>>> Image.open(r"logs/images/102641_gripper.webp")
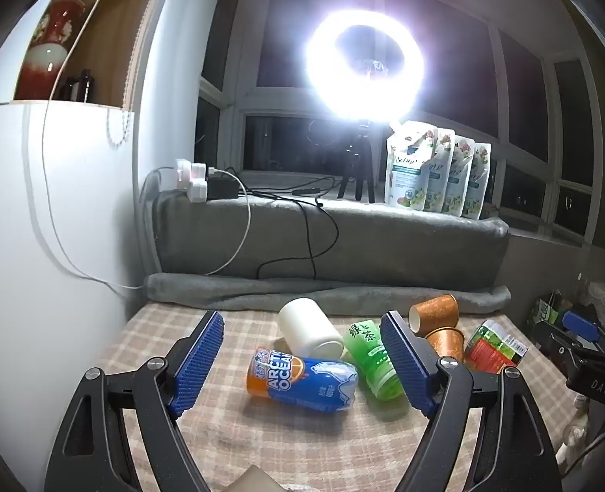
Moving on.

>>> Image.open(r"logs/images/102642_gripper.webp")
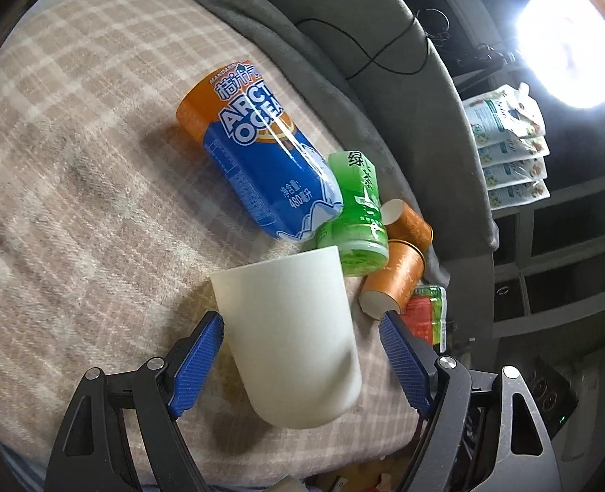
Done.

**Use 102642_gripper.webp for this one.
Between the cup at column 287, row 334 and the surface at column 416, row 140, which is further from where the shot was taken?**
surface at column 416, row 140

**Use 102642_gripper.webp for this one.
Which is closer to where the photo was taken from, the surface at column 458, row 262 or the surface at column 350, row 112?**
surface at column 350, row 112

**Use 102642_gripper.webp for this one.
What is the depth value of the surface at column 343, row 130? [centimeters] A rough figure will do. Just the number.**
31

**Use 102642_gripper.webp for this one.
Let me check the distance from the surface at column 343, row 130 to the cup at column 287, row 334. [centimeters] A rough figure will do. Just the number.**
30

